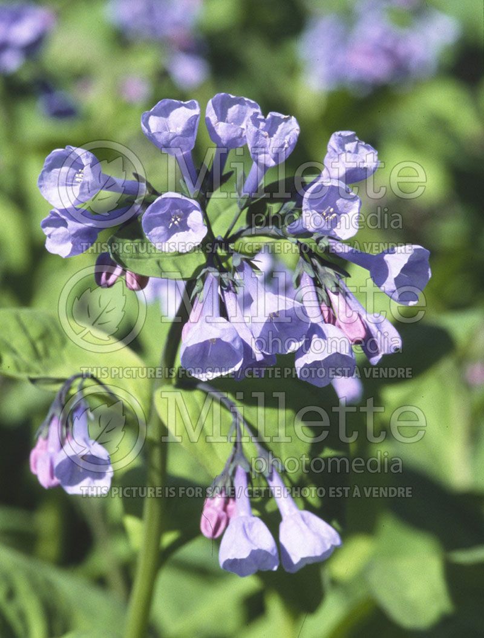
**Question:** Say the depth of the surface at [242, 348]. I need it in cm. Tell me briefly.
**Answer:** Somewhere near 22.7 cm.

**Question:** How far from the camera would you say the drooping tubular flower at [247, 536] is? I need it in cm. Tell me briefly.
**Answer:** Somewhere near 23.7 cm.

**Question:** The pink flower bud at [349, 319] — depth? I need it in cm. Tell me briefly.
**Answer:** 23.7 cm, roughly.

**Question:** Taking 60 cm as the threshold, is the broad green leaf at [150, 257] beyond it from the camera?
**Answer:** No.

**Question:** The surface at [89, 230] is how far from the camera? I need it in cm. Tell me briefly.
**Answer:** Estimated at 23.3 cm.

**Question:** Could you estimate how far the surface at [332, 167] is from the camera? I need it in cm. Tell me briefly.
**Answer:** Roughly 23.1 cm.

